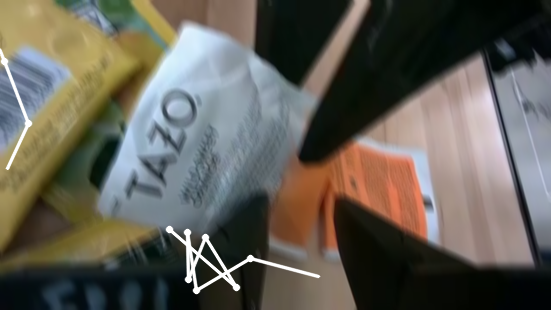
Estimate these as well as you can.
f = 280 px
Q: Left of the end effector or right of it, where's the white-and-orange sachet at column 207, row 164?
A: Left.
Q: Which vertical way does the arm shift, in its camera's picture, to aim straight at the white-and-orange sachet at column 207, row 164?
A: Up.
